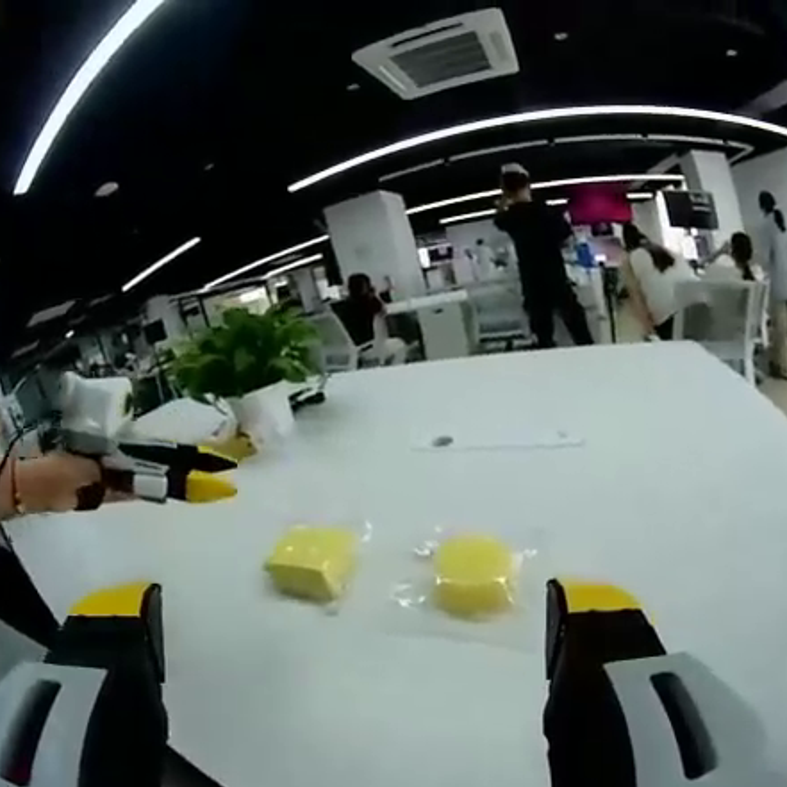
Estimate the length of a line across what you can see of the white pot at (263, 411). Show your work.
Actual span ≈ 12.6 cm
Edge pixels: (240, 425), (289, 408)
Apparent span = √((289 − 240)² + (425 − 408)²) = 52 px
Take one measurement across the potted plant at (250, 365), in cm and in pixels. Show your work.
Actual span ≈ 26.0 cm
Edge pixels: (228, 400), (288, 309)
Apparent span = √((288 − 228)² + (400 − 309)²) = 109 px
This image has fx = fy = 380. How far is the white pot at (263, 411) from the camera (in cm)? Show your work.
Depth = focal length × actual span / apparent span = 380 × 12.6 / 52 = 92.1 cm
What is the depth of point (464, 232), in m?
5.323
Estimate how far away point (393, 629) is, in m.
0.315
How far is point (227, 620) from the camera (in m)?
0.368
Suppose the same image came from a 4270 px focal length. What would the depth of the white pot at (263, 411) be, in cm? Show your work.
Depth = focal length × actual span / apparent span = 4270 × 12.6 / 52 = 1034.7 cm
